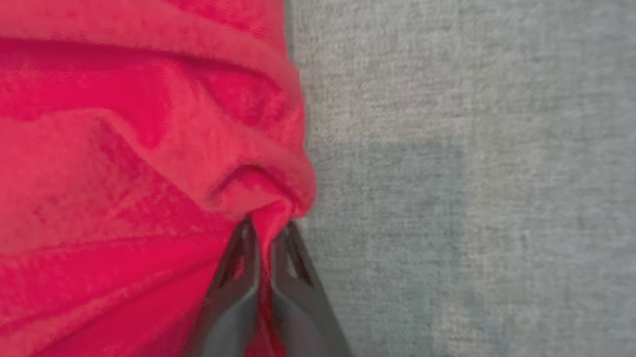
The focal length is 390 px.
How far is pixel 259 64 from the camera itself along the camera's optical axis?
0.095 metres

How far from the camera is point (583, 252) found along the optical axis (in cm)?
9.7

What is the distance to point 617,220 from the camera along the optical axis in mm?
97

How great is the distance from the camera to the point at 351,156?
0.099 metres

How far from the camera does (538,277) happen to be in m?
0.098

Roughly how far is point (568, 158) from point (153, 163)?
0.322 feet

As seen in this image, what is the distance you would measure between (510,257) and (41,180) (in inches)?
4.74

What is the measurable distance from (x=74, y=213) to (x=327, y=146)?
7.1 cm

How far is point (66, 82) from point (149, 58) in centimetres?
2.7

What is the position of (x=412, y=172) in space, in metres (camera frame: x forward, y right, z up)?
(0.099, 0.022, 0.001)

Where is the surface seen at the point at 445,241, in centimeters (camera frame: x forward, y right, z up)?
(9.8, 3.0, -1.5)

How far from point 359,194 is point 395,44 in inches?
1.48

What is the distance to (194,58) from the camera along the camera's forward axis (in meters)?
0.097

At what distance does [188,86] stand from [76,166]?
0.037 meters

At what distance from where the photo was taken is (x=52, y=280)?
98 millimetres

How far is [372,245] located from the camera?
99mm

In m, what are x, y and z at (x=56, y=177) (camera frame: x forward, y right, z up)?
(0.093, -0.070, 0.001)

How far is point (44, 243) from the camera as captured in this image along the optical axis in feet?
0.320
